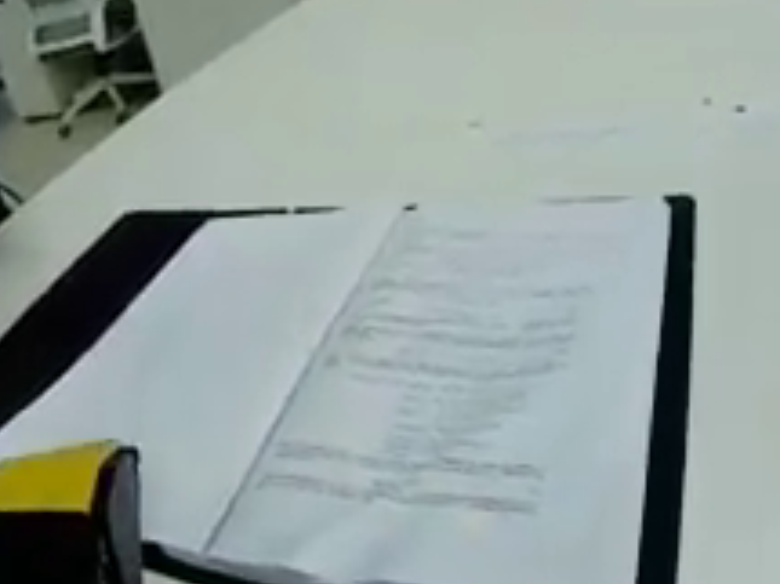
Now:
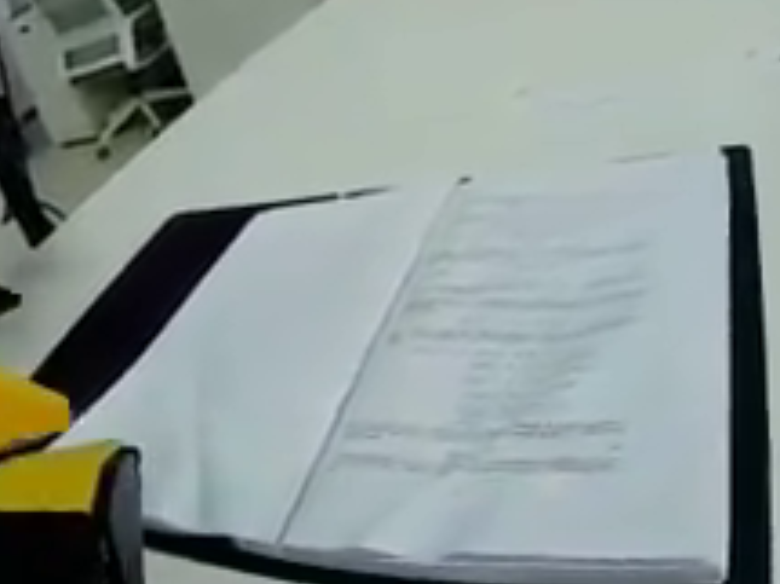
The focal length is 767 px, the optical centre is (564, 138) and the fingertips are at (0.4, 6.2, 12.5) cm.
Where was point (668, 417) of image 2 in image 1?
[587, 465]
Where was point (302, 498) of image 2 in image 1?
[230, 512]
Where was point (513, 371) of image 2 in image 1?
[442, 406]
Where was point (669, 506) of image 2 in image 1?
[581, 551]
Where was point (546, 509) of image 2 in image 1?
[463, 545]
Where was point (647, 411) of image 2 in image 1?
[568, 457]
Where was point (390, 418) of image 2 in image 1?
[321, 441]
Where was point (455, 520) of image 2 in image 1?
[375, 547]
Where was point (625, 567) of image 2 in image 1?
out of view
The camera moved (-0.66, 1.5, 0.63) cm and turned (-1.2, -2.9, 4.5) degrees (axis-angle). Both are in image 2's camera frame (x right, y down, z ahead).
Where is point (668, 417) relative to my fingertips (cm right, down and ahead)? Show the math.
Match in image 1: (587, 465)
Lens distortion: too large to triangulate
Depth ≈ 29.9 cm
Right of the camera ≈ 4.3 cm
Down from the camera ≈ 11.5 cm
From the fingertips = (right, down, depth) - fingertips = (4.3, 11.5, 29.9) - (0.4, 6.2, 12.5) = (3.9, 5.3, 17.4) cm
Between the fingers? no
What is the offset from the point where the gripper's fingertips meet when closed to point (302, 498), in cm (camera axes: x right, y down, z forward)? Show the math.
Match in image 1: (230, 512)
Lens distortion: too large to triangulate
Depth ≈ 29.8 cm
Right of the camera ≈ -11.5 cm
Down from the camera ≈ 15.9 cm
From the fingertips = (right, down, depth) - fingertips = (-11.5, 15.9, 29.8) - (0.4, 6.2, 12.5) = (-11.9, 9.7, 17.3) cm
Between the fingers? no
